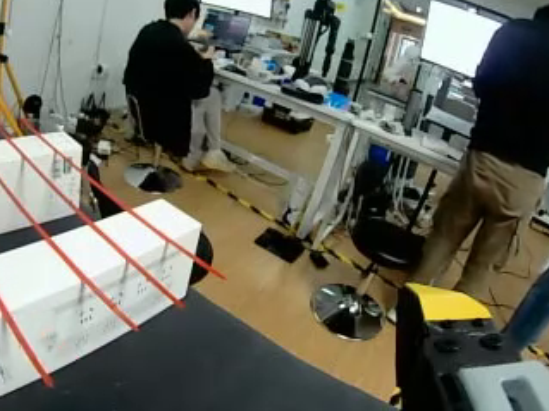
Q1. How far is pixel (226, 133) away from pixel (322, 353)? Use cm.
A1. Around 247.4cm.

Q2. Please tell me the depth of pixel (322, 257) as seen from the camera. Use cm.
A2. Roughly 197.2cm.

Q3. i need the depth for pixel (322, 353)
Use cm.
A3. Maybe 141.0cm.

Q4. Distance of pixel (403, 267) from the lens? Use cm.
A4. That's 137.1cm.

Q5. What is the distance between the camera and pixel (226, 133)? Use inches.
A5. Maybe 133.9in.

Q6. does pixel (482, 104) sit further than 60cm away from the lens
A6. Yep.

